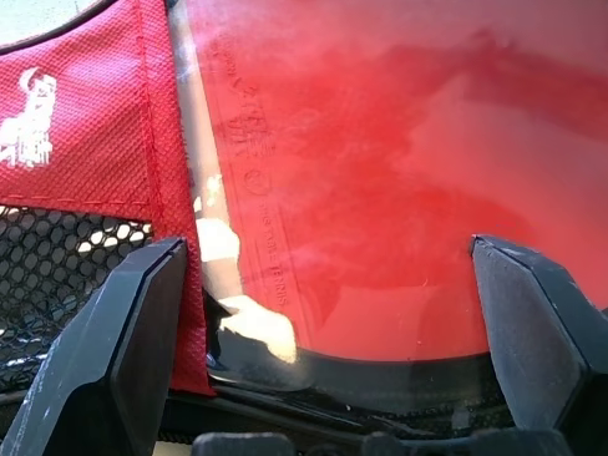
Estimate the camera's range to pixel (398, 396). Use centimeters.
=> 12.0 centimeters
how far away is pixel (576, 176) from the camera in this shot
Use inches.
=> 5.4 inches
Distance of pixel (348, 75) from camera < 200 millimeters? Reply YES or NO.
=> YES
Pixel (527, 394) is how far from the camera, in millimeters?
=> 92 millimeters
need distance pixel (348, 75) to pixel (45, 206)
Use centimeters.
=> 9.4 centimeters
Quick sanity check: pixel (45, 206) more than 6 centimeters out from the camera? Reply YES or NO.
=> YES
